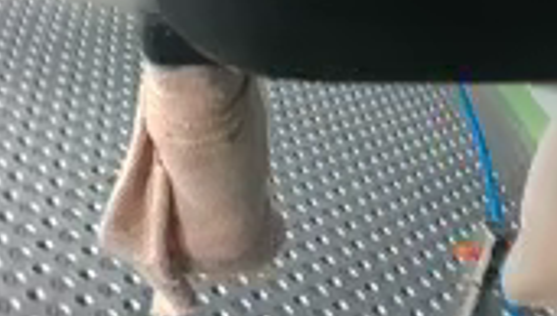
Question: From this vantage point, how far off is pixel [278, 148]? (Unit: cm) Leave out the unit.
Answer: 62.0

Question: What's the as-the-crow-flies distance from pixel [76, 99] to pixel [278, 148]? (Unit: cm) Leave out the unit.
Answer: 12.6

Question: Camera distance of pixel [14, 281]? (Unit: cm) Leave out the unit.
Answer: 44.1

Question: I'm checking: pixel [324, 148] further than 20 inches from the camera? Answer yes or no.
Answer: yes

